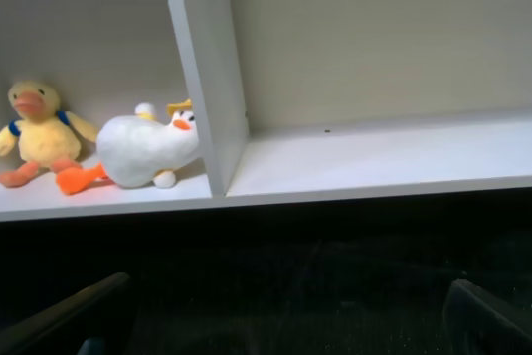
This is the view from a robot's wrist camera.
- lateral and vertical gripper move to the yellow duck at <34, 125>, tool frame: 323 millimeters left; 54 millimeters down.
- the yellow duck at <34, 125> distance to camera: 399 millimeters.
